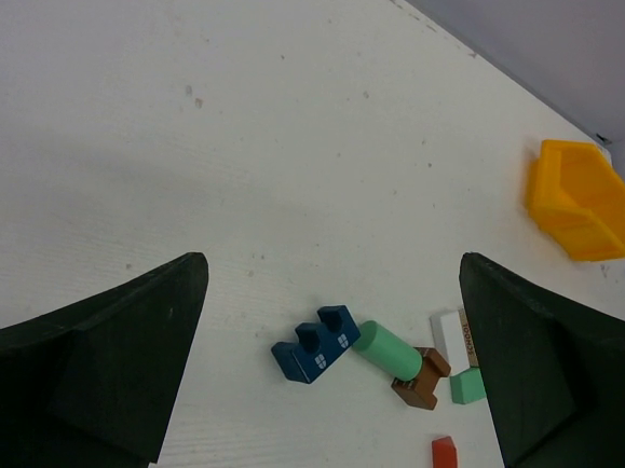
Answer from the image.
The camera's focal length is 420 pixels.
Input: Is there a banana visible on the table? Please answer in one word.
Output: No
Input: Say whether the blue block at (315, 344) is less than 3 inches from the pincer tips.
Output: no
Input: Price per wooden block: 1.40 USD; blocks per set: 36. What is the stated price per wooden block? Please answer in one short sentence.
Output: The stated price per wooden block is 1.40 USD.
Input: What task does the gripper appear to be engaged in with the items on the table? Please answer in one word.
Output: Grasping
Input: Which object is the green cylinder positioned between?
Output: The green cylinder is between the dark blue block and the brown block.
